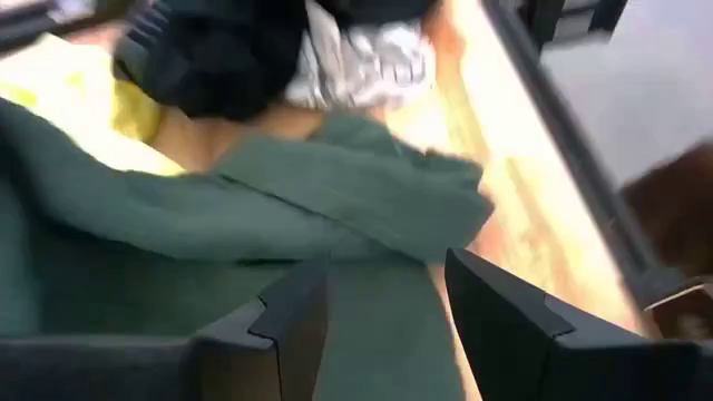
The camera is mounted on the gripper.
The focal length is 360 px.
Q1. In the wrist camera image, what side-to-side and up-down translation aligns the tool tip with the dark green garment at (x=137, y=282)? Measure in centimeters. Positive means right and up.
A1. (-11.7, -3.9)

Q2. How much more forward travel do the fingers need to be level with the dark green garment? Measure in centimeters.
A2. 5.2

